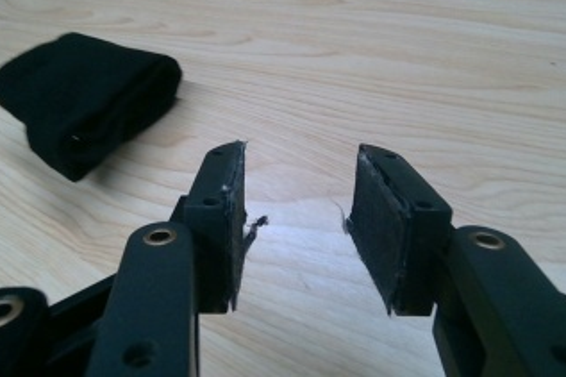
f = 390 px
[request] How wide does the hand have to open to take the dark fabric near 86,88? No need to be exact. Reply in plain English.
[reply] It measures about 3 in.
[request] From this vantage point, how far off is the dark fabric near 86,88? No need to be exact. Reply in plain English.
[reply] Close to 8 in.
